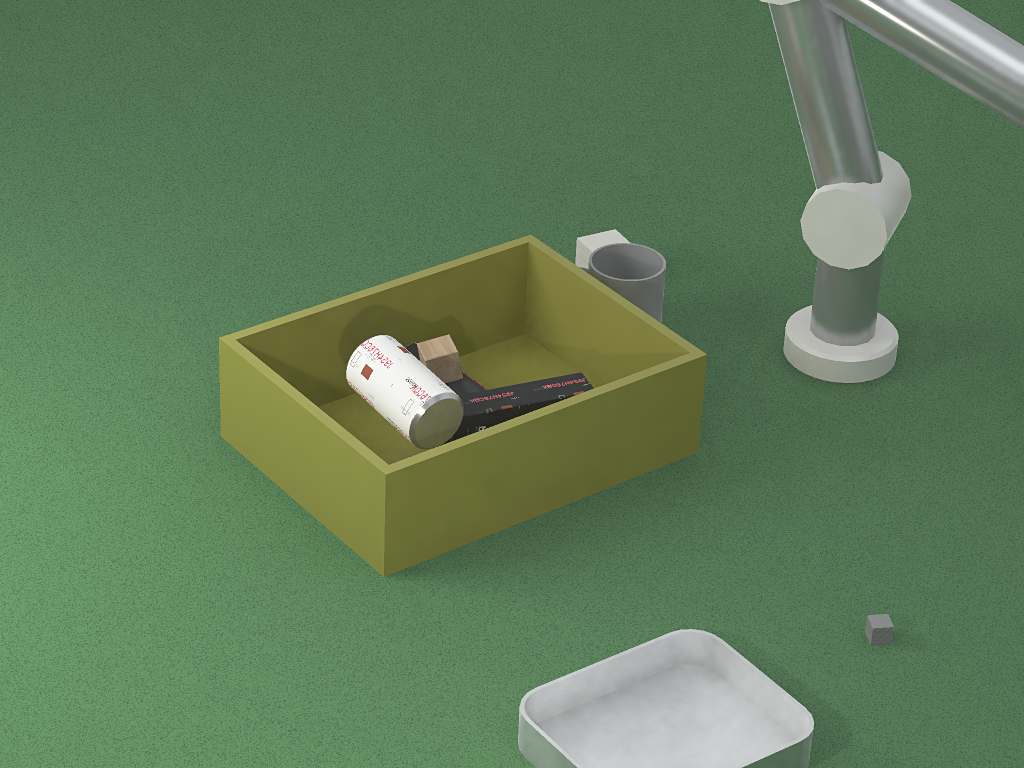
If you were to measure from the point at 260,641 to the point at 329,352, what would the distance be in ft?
1.390

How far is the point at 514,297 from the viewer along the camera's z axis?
10.256 ft

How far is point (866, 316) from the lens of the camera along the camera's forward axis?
309.2cm

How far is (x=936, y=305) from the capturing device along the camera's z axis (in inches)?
128.22

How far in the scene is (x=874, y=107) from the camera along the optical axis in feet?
12.086

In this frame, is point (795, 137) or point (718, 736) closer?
point (718, 736)

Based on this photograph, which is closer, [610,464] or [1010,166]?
[610,464]

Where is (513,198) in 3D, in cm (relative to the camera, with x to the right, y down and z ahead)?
(0.2, -22.4, 343.6)

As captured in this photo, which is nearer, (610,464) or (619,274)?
(610,464)

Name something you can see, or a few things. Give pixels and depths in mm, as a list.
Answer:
- can (404,392): 2814 mm
- tray (666,712): 2602 mm

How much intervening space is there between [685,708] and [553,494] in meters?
0.340

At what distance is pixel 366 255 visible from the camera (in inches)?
130.07

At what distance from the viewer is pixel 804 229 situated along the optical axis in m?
3.031

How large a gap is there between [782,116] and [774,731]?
125.9 centimetres

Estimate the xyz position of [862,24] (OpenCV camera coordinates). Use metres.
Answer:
(0.360, -0.369, 2.915)

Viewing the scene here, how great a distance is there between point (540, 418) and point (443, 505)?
0.130 m

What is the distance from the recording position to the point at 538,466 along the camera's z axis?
2.834 metres

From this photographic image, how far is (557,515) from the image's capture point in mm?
2869
